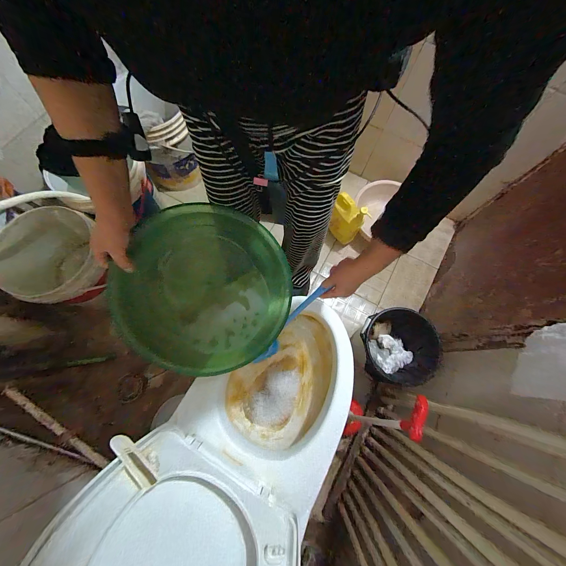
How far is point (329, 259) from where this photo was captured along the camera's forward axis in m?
1.17

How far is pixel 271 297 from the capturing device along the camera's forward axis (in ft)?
2.04

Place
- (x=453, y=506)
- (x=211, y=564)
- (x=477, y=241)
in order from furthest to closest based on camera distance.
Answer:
(x=477, y=241) → (x=453, y=506) → (x=211, y=564)

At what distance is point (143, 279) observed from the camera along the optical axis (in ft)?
1.97

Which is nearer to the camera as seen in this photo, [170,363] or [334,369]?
[170,363]

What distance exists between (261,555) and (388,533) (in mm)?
376

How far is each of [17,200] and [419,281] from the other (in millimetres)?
1459

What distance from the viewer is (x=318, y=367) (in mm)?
749

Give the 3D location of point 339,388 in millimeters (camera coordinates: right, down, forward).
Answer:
(144, 267, 617)

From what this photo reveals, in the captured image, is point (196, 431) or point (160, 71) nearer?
point (160, 71)

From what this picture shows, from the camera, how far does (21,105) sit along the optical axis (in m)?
0.91

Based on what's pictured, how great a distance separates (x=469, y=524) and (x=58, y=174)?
1416 millimetres

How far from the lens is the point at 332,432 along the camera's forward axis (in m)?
0.58

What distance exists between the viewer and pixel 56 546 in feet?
0.88

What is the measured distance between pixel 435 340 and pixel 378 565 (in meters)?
0.60

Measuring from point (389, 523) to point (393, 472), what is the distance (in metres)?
0.11

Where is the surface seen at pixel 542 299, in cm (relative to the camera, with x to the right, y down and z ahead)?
(60.0, 3.9, 56.2)

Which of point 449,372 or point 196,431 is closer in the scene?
point 196,431

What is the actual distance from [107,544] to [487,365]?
82.4 centimetres

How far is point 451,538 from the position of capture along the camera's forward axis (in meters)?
0.44

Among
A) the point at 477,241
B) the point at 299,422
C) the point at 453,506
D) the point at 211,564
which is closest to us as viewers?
the point at 211,564

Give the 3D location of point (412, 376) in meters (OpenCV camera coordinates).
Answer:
(0.453, 0.329, 0.853)

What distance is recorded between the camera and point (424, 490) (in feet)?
1.78
